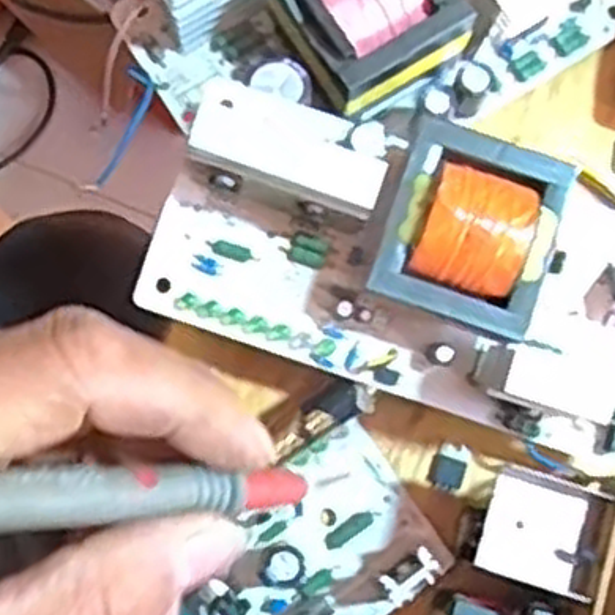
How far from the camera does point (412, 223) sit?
0.979 feet

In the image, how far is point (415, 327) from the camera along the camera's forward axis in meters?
0.330

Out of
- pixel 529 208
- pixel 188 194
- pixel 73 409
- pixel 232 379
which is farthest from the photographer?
pixel 232 379

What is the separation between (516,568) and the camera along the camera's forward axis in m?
0.302

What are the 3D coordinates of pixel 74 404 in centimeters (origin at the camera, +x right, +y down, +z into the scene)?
(-4.2, 1.8, 18.8)

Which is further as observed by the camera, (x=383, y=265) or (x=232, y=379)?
(x=232, y=379)

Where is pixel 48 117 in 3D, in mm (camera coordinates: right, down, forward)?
(-244, -178, 961)

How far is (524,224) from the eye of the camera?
0.297 meters

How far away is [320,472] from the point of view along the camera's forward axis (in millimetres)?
354

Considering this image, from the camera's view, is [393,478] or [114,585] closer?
[114,585]

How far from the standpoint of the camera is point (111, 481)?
20.1 centimetres

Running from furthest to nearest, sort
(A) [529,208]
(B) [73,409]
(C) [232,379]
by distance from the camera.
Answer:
(C) [232,379], (A) [529,208], (B) [73,409]

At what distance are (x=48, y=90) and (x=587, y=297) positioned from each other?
73.6 centimetres

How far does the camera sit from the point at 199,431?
0.204 m

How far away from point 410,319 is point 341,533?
0.248 ft

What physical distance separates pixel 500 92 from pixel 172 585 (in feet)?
0.782

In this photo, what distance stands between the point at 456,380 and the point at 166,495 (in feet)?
0.480

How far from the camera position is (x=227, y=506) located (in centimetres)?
21.8

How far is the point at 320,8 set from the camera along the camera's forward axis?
33.6cm

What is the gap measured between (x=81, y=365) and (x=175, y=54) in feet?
0.710

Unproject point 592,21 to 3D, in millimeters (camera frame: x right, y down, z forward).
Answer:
(104, -105, 384)

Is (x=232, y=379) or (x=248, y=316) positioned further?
(x=232, y=379)
